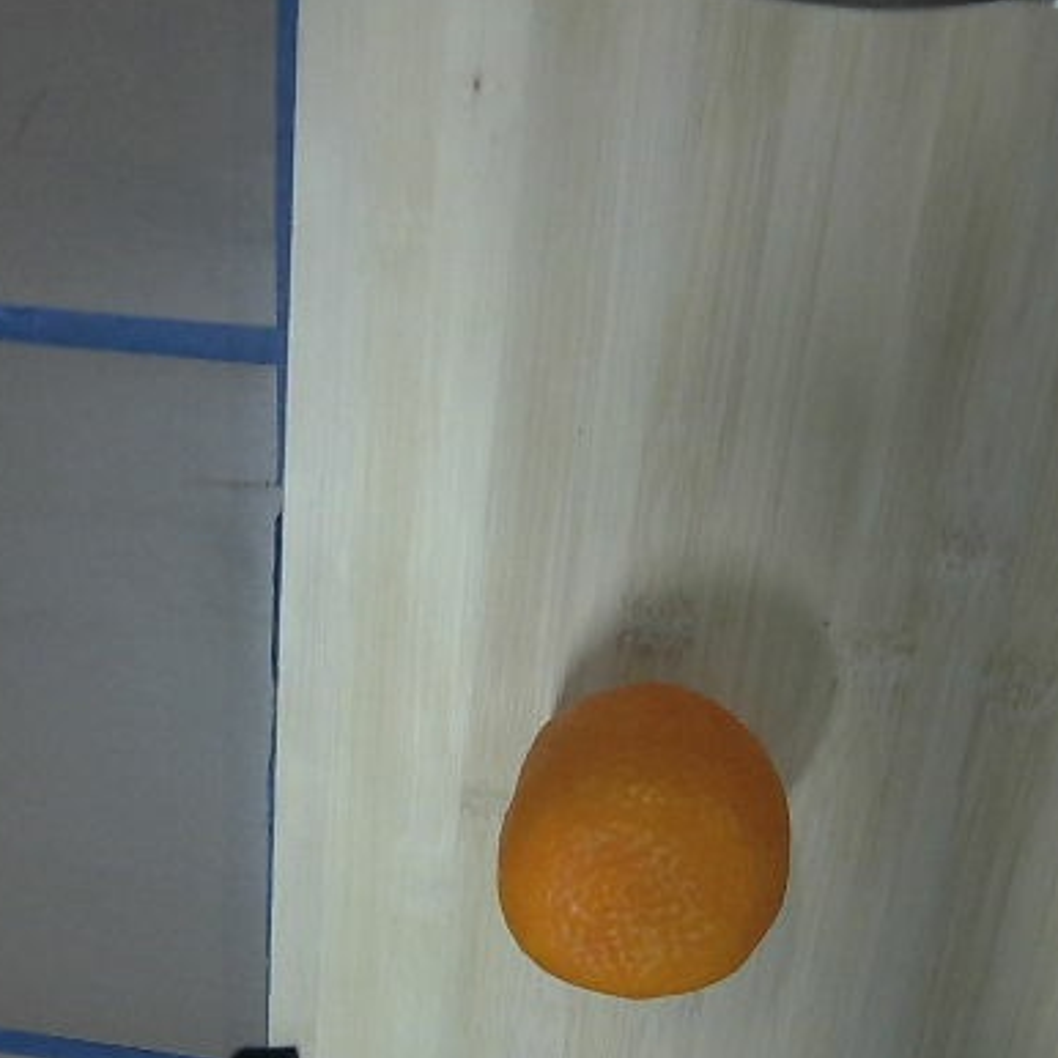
Q: Would a 3 in slot accommodate the orange widthwise? (Y/N)
A: Y
Q: How far does the orange lie from the point of view of this shot (inches)?
A: 10.3
